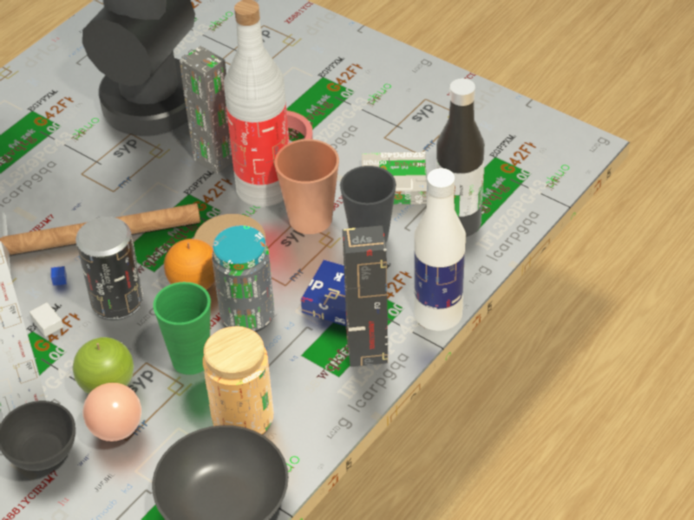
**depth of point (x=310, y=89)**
About 2.16m

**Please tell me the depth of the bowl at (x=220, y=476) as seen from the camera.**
About 1.70m

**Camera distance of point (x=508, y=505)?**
About 2.65m

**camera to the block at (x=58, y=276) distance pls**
About 1.90m

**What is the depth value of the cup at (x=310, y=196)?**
About 1.90m

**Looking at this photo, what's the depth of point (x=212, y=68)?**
About 1.93m

